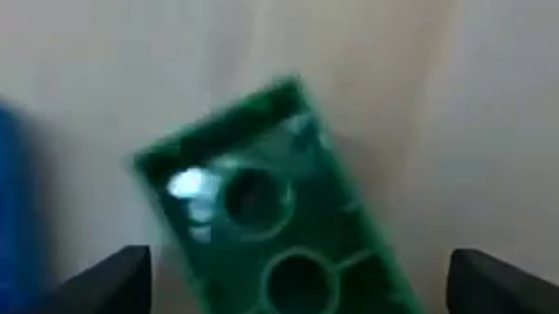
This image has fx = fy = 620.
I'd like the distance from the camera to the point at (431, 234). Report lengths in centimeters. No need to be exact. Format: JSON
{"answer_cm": 12}
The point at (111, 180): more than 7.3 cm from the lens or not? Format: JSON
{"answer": true}
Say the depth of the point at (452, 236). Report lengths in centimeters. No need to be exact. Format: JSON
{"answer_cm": 12}
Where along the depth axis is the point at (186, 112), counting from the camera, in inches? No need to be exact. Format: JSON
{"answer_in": 5}
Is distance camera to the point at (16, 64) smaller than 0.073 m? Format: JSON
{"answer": false}
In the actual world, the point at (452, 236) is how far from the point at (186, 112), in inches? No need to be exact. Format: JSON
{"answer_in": 2}
